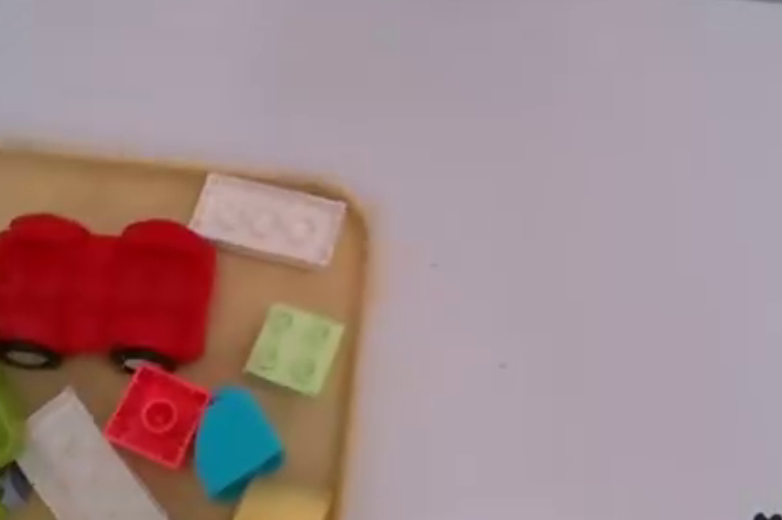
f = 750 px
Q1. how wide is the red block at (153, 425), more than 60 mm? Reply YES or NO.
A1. NO

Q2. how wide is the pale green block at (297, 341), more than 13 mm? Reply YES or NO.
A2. YES

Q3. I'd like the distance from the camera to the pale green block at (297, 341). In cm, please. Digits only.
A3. 30.4

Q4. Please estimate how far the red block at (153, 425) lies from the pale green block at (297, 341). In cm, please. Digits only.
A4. 6.5

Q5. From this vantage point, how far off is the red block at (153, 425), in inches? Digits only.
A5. 11.3

